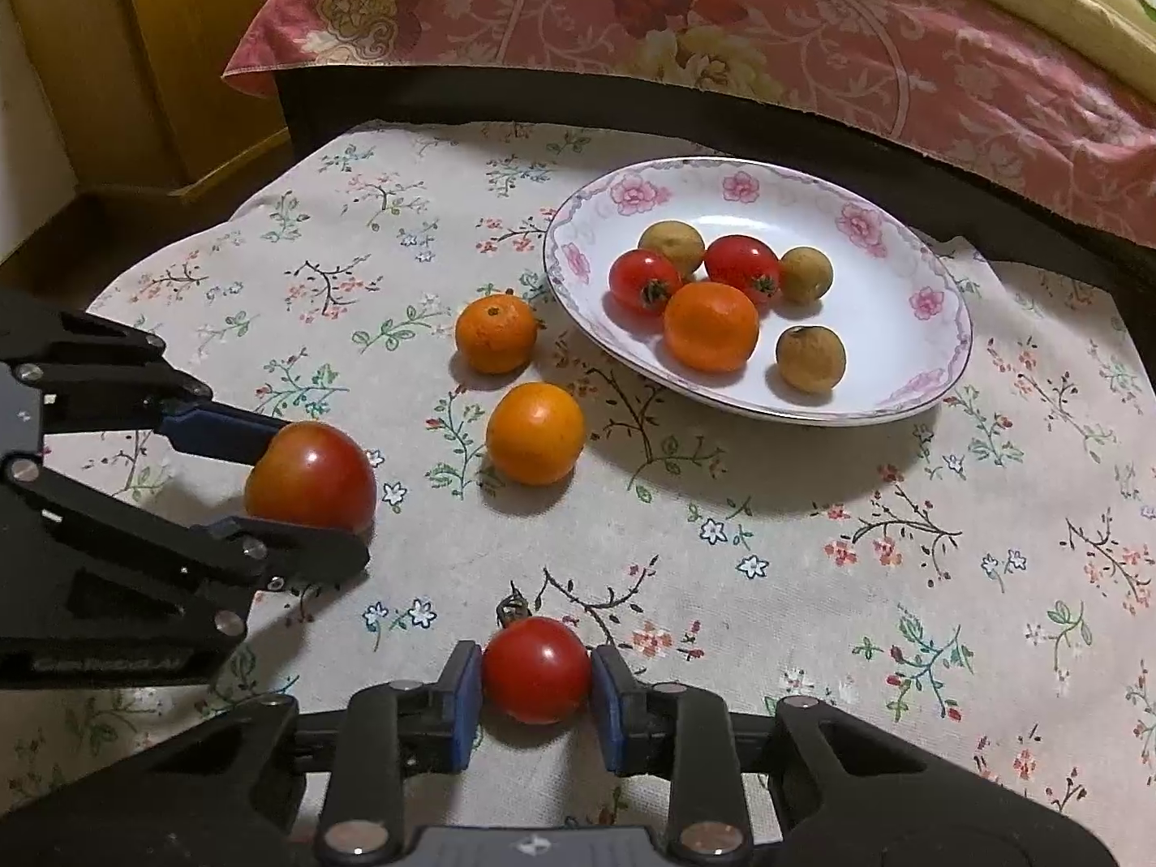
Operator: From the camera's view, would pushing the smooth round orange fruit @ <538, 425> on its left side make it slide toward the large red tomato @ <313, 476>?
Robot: no
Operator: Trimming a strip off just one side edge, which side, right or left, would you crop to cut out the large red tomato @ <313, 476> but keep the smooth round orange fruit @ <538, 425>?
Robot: left
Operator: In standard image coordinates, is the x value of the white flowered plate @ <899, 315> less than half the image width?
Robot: no
